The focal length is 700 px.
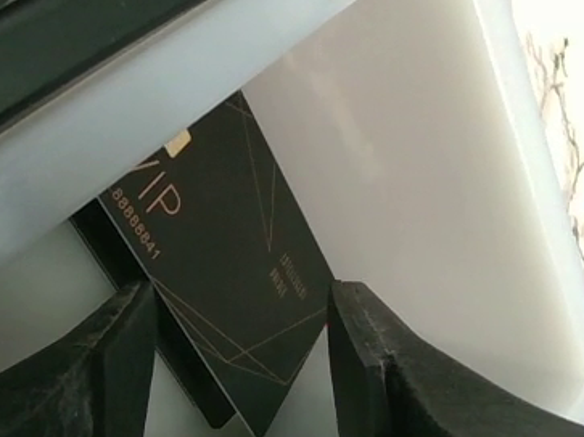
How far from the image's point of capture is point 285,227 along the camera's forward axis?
0.187m

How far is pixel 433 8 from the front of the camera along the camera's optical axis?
120 mm

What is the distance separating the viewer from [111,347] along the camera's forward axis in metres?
0.106

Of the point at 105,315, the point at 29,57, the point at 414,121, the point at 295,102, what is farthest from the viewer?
the point at 295,102

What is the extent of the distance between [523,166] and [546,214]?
13 millimetres

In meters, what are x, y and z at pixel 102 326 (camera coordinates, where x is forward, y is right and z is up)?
(0.113, -0.031, -0.018)

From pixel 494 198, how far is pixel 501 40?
32mm

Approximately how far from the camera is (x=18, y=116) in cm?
7.2

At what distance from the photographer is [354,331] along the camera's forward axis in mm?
115

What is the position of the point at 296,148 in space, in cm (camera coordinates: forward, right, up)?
(17.1, 0.1, 1.7)

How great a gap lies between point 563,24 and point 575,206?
75 mm

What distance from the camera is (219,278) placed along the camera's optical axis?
0.176 metres

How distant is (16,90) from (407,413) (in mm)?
56

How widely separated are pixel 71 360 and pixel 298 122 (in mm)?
86

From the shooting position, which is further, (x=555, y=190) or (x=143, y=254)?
(x=143, y=254)

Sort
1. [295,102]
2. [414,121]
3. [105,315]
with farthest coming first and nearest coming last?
1. [295,102]
2. [414,121]
3. [105,315]

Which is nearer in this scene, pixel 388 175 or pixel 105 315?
pixel 105 315

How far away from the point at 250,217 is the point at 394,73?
0.199 feet

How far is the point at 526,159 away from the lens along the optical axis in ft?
0.433

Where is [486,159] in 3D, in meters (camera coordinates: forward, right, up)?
(0.134, 0.037, 0.011)

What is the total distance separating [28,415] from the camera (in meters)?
0.077

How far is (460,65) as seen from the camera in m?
0.124

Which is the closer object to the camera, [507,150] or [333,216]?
[507,150]
